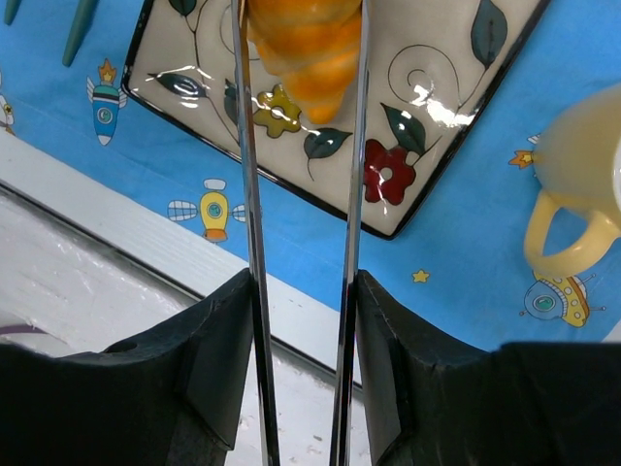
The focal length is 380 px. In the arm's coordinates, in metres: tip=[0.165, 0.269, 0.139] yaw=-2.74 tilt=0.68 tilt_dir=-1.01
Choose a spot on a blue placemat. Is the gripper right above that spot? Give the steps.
Blue placemat: at (456, 267)
Spot straight below the gripper: (334, 220)
Offset right in the image ≈ 0.086 m
Offset up in the image ≈ -0.032 m
Image right, in the arm's axes = (cos(yaw), sin(yaw)) = (cos(-2.74), sin(-2.74)) = (-0.920, -0.391)
Image up, in the arm's axes = (-sin(yaw), cos(yaw)) = (0.391, -0.920)
Move = offset right × image right + offset up × image up = 0.086 × (-0.920, -0.391) + (-0.032) × (0.391, -0.920) = (-0.092, -0.004) m
New position = tip + move = (0.165, 0.269) + (-0.092, -0.004) = (0.073, 0.265) m
Length of the move = √((-0.092)² + (-0.004)²) = 0.092 m
Lined up (within 0.02 m)? 0.092 ≥ 0.02, so no
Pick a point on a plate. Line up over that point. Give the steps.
Plate: at (442, 53)
Spot straight below the gripper: (334, 220)
Offset right in the image ≈ 0.066 m
Offset up in the image ≈ 0.106 m
Image right, in the arm's axes = (cos(yaw), sin(yaw)) = (cos(-2.74), sin(-2.74)) = (-0.920, -0.391)
Image up, in the arm's axes = (-sin(yaw), cos(yaw)) = (0.391, -0.920)
Move = offset right × image right + offset up × image up = 0.066 × (-0.920, -0.391) + 0.106 × (0.391, -0.920) = (-0.019, -0.123) m
New position = tip + move = (0.165, 0.269) + (-0.019, -0.123) = (0.146, 0.146) m
Length of the move = √((-0.019)² + (-0.123)²) = 0.124 m
Already lined up (within 0.02 m)? 0.124 ≥ 0.02, so no
